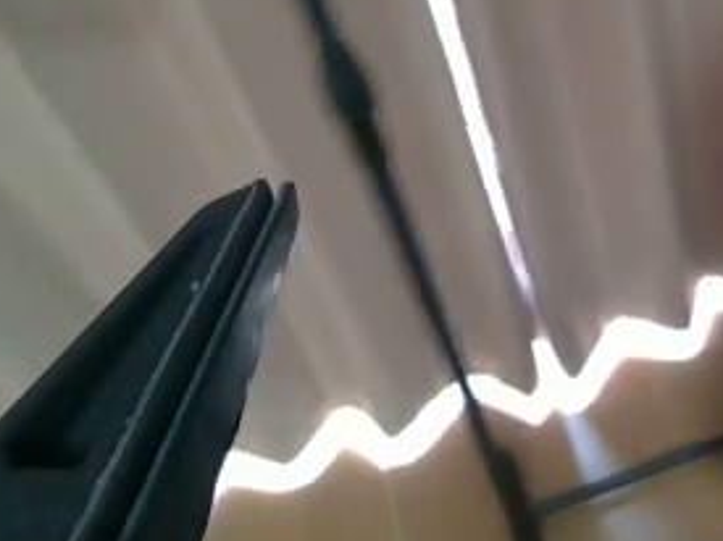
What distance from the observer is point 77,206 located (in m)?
0.970

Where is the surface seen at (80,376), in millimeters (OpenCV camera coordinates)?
(-34, 13, 118)

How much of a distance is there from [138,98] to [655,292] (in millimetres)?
707

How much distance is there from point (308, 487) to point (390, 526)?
5.98 inches

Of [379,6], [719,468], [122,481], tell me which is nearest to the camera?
[122,481]

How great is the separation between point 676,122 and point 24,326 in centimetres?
79.2

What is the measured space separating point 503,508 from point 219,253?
109.6cm

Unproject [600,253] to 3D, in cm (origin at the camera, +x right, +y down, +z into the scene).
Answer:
(31.2, -2.3, 109.3)

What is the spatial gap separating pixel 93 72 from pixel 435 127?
0.334 metres

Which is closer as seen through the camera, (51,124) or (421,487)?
(51,124)

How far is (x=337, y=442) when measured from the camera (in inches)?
52.26

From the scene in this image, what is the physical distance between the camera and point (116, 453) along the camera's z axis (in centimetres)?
10.9

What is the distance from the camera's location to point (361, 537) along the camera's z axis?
1.226 metres

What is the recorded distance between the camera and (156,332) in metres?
0.121

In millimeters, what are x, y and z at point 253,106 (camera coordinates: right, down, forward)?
(-103, -166, 895)

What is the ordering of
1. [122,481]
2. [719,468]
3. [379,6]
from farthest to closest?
[719,468], [379,6], [122,481]

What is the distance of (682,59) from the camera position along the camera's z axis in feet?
2.922

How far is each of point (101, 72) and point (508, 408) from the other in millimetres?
713

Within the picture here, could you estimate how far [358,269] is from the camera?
3.576 feet

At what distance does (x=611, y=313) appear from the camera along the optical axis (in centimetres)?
118.0

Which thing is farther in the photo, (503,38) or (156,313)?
(503,38)

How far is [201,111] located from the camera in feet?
3.005
